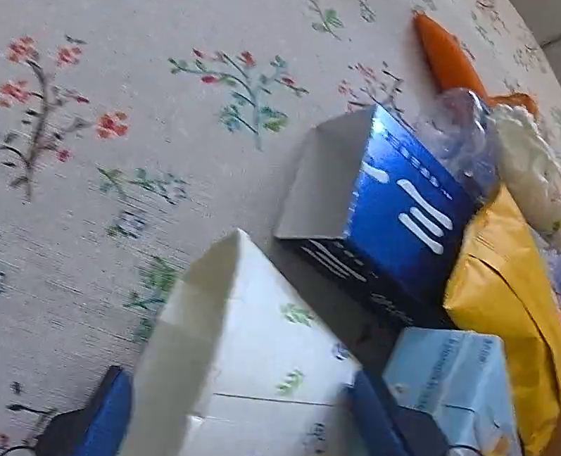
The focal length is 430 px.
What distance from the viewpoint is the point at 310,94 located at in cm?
18.0

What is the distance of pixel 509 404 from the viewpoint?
0.390ft

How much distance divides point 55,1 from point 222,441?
15.6 cm

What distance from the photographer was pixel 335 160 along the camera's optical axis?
0.477 feet

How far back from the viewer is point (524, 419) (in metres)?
0.141

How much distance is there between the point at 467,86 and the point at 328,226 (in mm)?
157

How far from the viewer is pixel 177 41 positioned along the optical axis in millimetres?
152

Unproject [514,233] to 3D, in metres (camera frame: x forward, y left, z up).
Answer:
(0.152, -0.091, -0.001)

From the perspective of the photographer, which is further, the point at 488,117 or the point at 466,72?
the point at 466,72

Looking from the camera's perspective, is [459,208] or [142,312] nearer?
[142,312]

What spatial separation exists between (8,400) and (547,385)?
0.190 m

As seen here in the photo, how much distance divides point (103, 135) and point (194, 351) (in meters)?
0.076

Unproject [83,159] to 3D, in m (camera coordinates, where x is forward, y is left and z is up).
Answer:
(0.124, 0.061, 0.022)

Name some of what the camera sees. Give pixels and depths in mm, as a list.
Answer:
- pale blue carton (457,378): 109 mm
- blue box (395,224): 131 mm
- yellow pouch (507,287): 136 mm
- paper cup (246,407): 94 mm

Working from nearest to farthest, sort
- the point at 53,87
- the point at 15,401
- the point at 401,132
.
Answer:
the point at 15,401, the point at 53,87, the point at 401,132

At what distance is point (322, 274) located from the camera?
0.158 m

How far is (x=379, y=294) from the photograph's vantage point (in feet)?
0.467

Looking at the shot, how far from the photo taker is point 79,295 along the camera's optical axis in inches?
4.53
